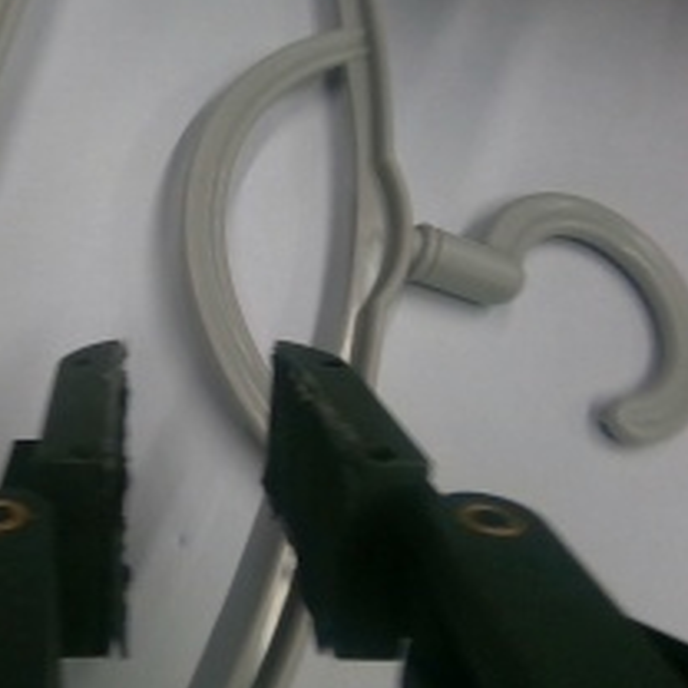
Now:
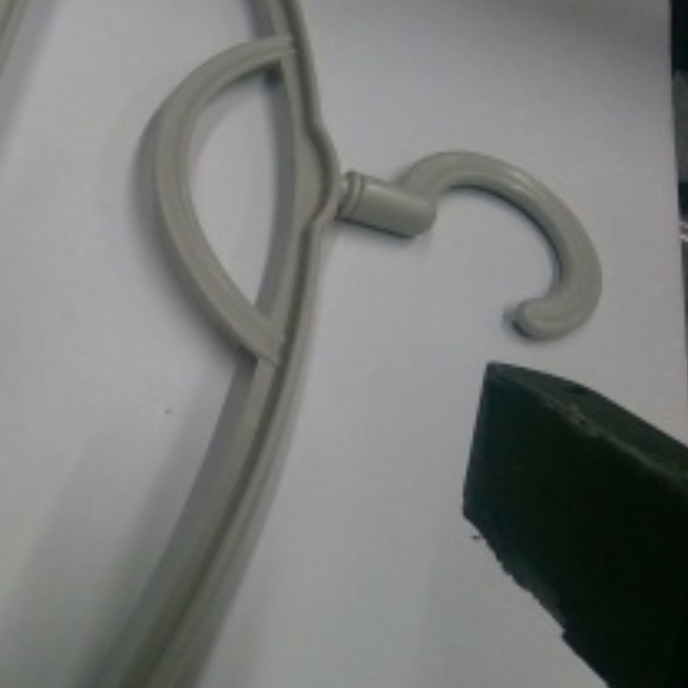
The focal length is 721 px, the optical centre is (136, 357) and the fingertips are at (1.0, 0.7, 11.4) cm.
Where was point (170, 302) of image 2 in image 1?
[192, 391]
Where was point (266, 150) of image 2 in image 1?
[321, 181]
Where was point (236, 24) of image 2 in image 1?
[296, 11]
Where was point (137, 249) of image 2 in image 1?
[155, 319]
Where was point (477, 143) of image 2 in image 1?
[575, 181]
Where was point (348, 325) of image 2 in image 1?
[407, 420]
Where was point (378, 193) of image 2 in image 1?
[457, 255]
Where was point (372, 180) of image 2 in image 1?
[450, 237]
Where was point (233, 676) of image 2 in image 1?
out of view
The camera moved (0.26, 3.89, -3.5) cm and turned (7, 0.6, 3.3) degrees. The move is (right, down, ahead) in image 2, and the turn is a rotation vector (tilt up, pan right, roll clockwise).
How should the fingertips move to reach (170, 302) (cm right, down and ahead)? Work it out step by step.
Same point in image 1: (192, 391)
Lens distortion: small
Corrected for the turn = (192, 391) rotated by (-7, -0.6, -3.3) degrees = (190, 477)
Parallax in y = 477 - 302 = 175 px
Pixels from centre = 477 - 357 = 120 px
Depth = (focal length * move down - pixels from centre * move ahead) / parallax = (721 * 3.89 - 120 * (-3.5)) / 175 = (2804.69 - (-420)) / 175 = 3224.69 / 175 = 18.4 cm
Right of the camera = (x - centre x) * depth / focal length = (170 - 136) * 18.4 / 721 = 0.9 cm
Down from the camera = (y - centre y) * depth / focal length = (302 - 357) * 18.4 / 721 = -1.4 cm
Offset = (right, down, depth) - fingertips = (0.9, -1.4, 18.4) - (1.0, 0.7, 11.4) = (-0.1, -2.1, 7.0) cm
Is that point where the fingertips would close? no
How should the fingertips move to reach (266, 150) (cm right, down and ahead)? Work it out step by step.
Same point in image 1: (321, 181)
Lens distortion: small
Corrected for the turn = (321, 181) rotated by (-7, -0.6, -3.3) degrees = (301, 263)
Parallax in y = 263 - 150 = 113 px
Pixels from centre = 263 - 357 = -94 px
Depth = (focal length * move down - pixels from centre * move ahead) / parallax = (721 * 3.89 - (-94) * (-3.5)) / 113 = (2804.69 - 329) / 113 = 2475.69 / 113 = 21.9 cm
Right of the camera = (x - centre x) * depth / focal length = (266 - 136) * 21.9 / 721 = 3.9 cm
Down from the camera = (y - centre y) * depth / focal length = (150 - 357) * 21.9 / 721 = -6.3 cm
Offset = (right, down, depth) - fingertips = (3.9, -6.3, 21.9) - (1.0, 0.7, 11.4) = (2.9, -7.0, 10.5) cm
Is that point where the fingertips would close? no
